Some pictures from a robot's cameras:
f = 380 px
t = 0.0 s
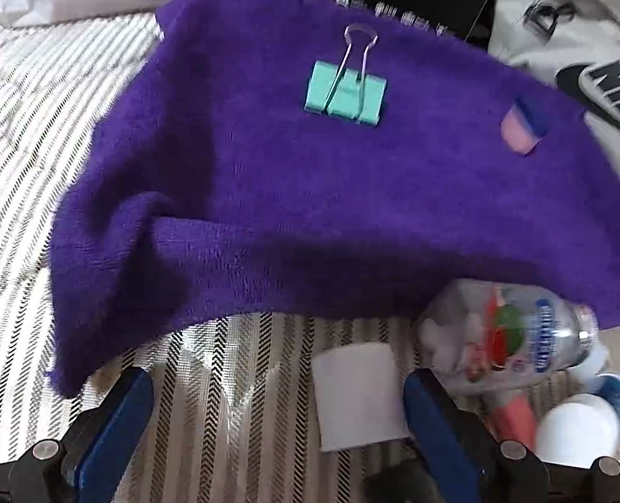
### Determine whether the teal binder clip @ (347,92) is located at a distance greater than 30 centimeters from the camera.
no

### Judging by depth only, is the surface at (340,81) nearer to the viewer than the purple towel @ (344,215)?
no

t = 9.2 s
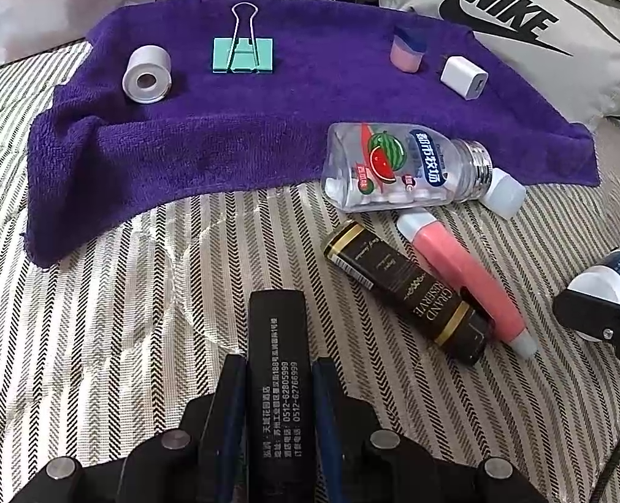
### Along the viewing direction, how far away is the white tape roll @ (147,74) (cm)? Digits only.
19.3

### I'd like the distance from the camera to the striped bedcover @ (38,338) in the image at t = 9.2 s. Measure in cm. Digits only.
11.4

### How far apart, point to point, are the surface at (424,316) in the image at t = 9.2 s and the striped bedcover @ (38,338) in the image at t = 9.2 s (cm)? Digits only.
15.0

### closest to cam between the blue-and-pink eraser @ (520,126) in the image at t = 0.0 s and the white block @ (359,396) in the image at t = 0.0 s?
white block

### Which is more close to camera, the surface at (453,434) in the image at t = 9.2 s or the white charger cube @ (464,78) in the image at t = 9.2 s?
surface at (453,434) in the image at t = 9.2 s

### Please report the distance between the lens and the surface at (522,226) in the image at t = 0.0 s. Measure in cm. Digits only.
19.6

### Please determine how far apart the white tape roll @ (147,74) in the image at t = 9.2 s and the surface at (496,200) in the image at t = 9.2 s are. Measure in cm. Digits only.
21.1

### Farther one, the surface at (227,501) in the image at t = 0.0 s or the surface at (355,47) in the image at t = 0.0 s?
surface at (355,47) in the image at t = 0.0 s

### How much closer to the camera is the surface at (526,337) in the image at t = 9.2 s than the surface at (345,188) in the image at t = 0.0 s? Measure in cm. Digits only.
3.3

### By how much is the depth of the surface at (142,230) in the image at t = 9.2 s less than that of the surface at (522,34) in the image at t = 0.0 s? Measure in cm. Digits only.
12.4

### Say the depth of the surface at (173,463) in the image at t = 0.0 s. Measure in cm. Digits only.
10.1

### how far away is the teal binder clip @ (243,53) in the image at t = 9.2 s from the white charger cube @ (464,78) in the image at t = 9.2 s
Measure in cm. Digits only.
17.1

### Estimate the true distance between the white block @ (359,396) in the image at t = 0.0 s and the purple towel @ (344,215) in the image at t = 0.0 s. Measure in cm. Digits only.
8.1

